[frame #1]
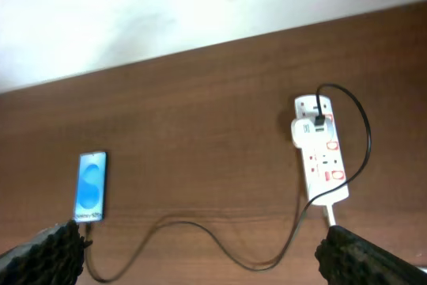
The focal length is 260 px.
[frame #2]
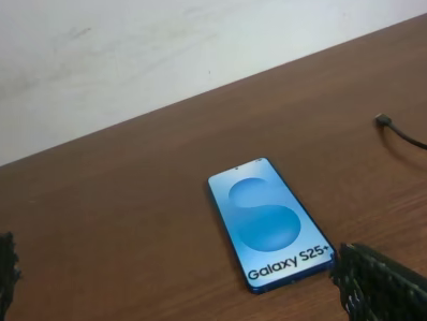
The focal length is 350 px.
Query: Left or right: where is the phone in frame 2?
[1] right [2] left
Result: [1] right
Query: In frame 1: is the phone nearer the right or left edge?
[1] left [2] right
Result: [1] left
